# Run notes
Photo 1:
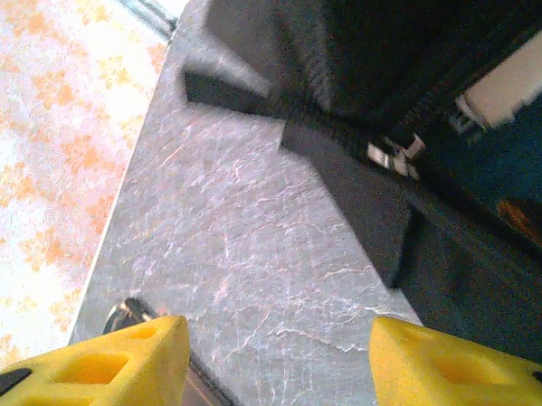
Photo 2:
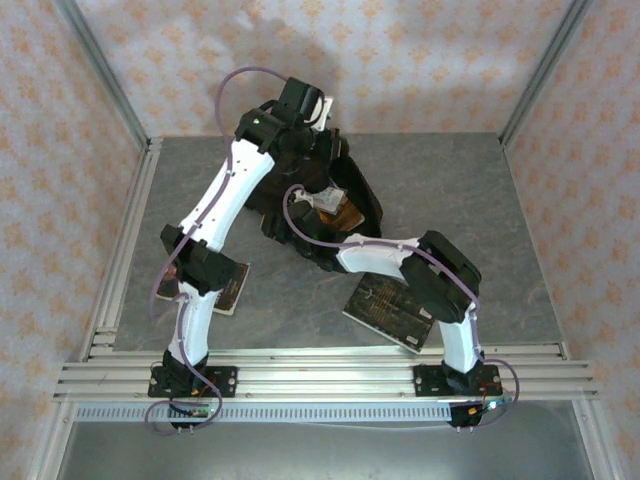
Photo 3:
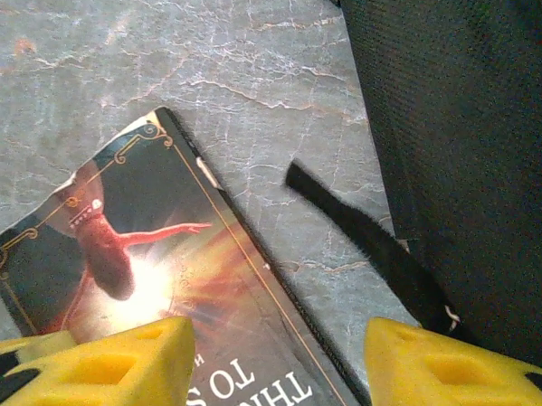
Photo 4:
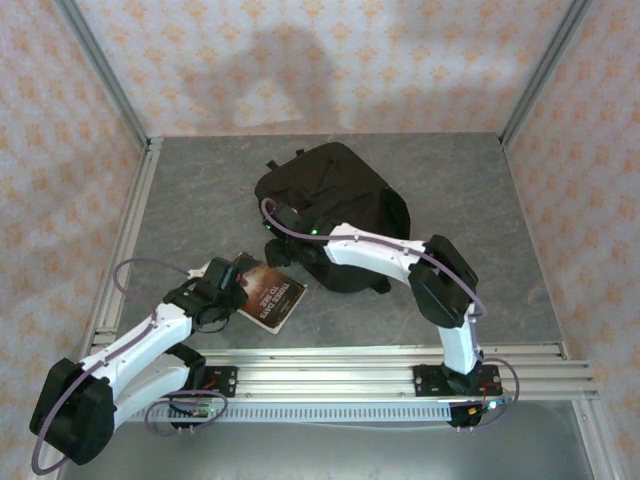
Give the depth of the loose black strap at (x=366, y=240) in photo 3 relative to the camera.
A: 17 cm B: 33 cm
A
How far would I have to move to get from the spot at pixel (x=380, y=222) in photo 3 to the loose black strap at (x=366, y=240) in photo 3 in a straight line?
1 cm
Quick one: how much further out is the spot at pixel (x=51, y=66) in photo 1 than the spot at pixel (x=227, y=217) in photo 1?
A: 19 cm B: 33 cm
A
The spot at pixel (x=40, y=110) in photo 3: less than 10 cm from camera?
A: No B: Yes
A
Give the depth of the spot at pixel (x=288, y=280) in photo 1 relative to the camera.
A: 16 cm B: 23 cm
B
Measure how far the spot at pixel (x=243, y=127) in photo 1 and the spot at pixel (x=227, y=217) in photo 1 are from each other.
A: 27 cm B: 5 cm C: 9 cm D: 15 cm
C
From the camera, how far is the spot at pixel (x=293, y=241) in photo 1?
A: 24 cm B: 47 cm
A
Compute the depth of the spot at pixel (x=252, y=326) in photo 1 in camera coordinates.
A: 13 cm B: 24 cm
B
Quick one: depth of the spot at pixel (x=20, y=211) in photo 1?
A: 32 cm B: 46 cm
B
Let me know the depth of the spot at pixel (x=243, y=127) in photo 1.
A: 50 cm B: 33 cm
B
